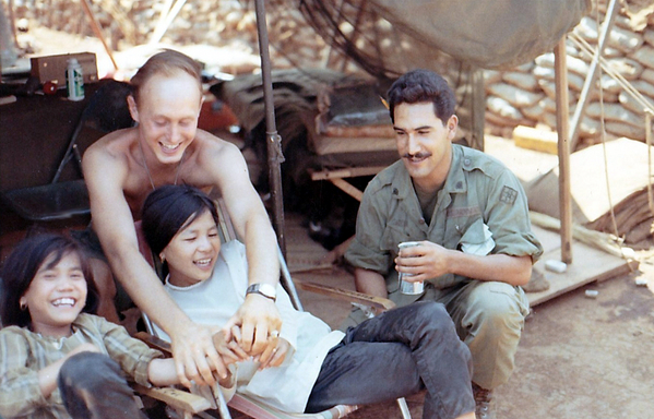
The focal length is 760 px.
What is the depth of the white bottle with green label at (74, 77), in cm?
532.8
